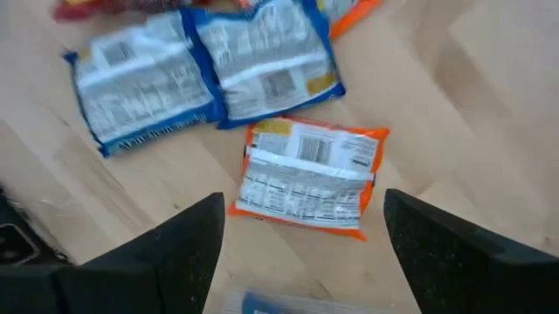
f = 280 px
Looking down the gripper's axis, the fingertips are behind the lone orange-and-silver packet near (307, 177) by 16 centimetres.
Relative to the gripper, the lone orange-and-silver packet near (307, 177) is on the right.
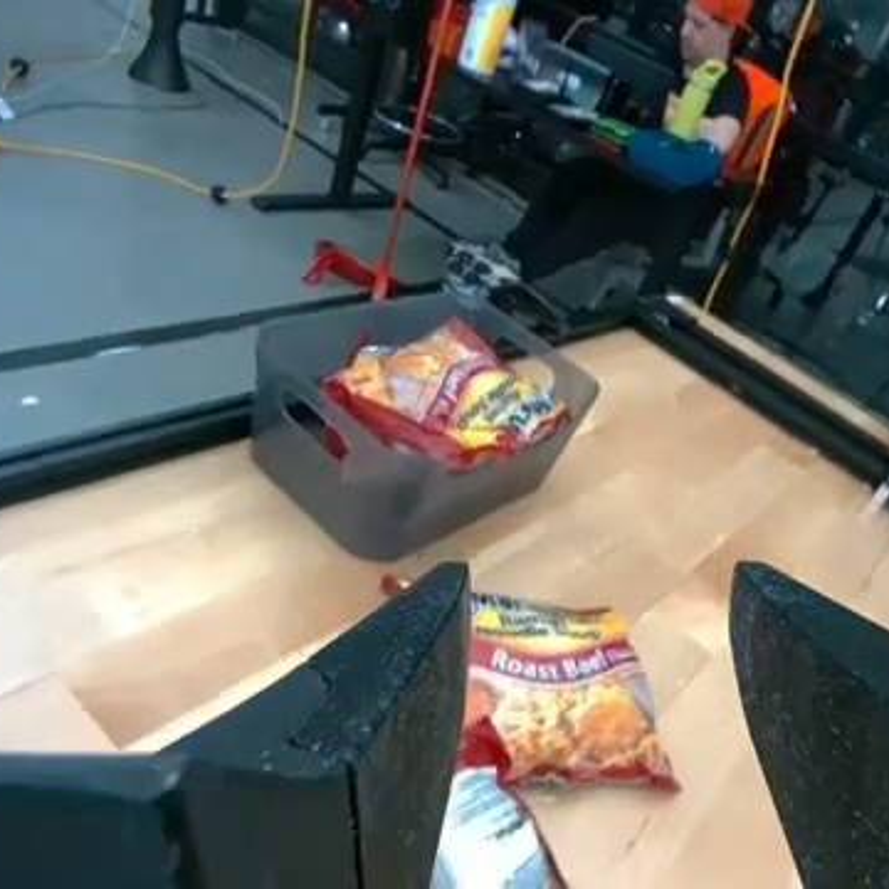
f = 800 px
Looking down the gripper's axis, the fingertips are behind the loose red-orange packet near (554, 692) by 21 centimetres.
